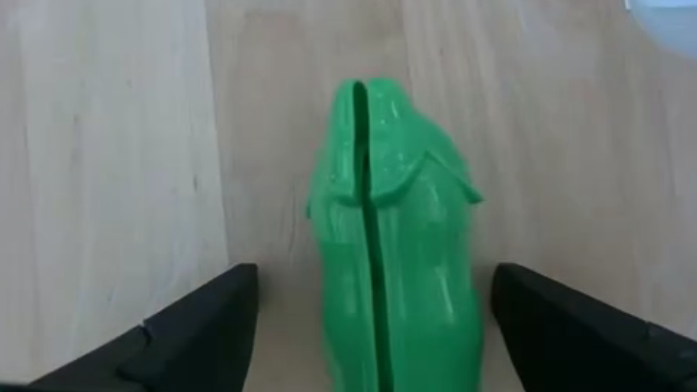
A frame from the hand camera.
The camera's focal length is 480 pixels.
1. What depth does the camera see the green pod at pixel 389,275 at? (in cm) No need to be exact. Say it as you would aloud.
eight centimetres
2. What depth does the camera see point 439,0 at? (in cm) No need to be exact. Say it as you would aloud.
eleven centimetres
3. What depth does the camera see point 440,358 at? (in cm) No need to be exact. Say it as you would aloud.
eight centimetres
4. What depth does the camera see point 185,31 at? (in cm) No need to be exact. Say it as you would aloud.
eleven centimetres
